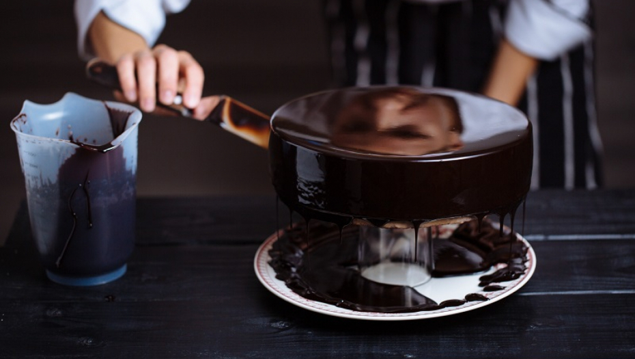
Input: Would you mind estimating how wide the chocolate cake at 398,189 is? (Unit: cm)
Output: approx. 21.0 cm
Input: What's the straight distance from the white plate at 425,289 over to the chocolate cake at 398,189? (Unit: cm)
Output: approx. 12.7 cm
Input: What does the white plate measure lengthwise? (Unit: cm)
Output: approx. 22.0 cm
